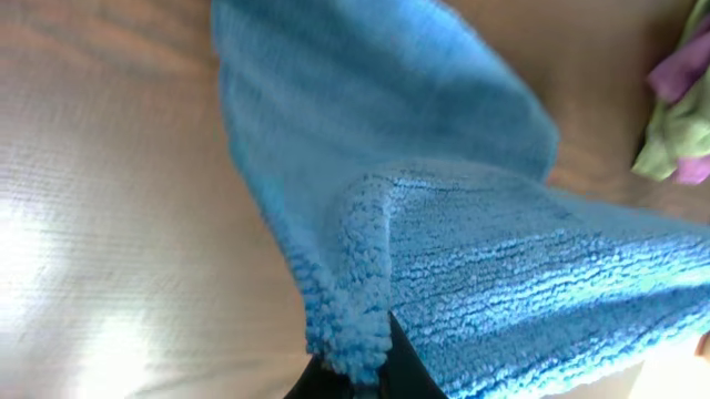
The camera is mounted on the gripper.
Q: How far off is the spot at pixel x=236, y=41 from whoever took this picture?
A) 49 centimetres
B) 19 centimetres
C) 31 centimetres
A: B
Q: Estimate the camera's range to the spot at pixel x=31, y=318.
A) 10 centimetres
B) 18 centimetres
A: B
Q: How far from the camera would you say the spot at pixel x=21, y=61 is?
A) 15 centimetres
B) 8 centimetres
A: A
Q: Report the depth value at the spot at pixel x=231, y=361.
A) 48 centimetres
B) 25 centimetres
C) 13 centimetres
A: B
Q: Please determine how far apart the spot at pixel x=231, y=361 and the spot at pixel x=516, y=60 are.
A) 21 centimetres
B) 33 centimetres
A: B
Q: what is distance of the spot at pixel x=516, y=60 to the camera
A) 21 centimetres
B) 31 centimetres
A: B
Q: The spot at pixel x=375, y=93 and the spot at pixel x=260, y=103: which one is nearer to the camera?
A) the spot at pixel x=260, y=103
B) the spot at pixel x=375, y=93
A: A
